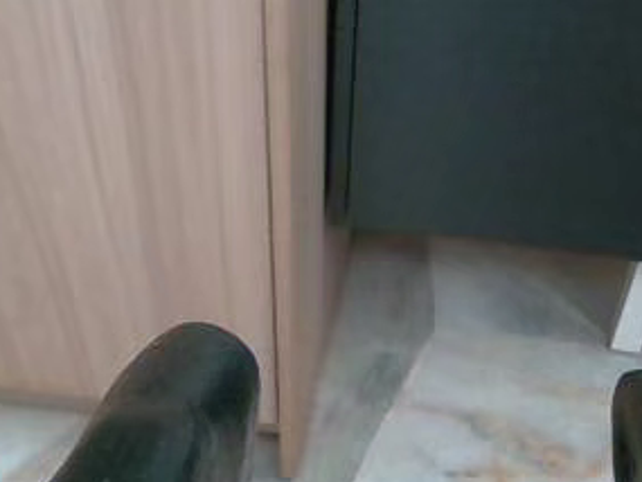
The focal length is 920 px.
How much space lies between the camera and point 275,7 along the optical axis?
2.000 feet

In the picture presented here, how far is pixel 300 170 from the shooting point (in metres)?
0.74

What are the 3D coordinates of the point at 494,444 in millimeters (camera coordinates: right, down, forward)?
(188, 221, 974)

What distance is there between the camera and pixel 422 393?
3.385ft

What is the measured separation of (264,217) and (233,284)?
81 millimetres

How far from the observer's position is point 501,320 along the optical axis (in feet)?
3.69

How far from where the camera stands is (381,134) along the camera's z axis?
845 mm

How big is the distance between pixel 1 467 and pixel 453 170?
545 mm

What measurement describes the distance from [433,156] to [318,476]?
35.0cm

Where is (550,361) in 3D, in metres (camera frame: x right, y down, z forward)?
(0.273, 0.143, 1.073)

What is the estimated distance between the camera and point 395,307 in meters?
1.14

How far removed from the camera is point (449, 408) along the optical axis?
1.01 meters

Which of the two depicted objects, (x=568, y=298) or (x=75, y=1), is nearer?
(x=75, y=1)

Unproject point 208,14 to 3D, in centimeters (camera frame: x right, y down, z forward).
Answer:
(-7.1, -14.4, 61.2)

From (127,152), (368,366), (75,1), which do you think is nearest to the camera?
(75,1)

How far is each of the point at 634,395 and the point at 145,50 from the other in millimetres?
578

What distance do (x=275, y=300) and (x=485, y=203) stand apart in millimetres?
234

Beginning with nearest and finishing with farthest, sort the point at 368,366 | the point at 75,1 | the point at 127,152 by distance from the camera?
1. the point at 75,1
2. the point at 127,152
3. the point at 368,366

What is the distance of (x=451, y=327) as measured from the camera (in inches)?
43.89

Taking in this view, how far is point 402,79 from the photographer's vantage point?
0.81 m

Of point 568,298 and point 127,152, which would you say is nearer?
point 127,152

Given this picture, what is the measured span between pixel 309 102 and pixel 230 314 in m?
0.19
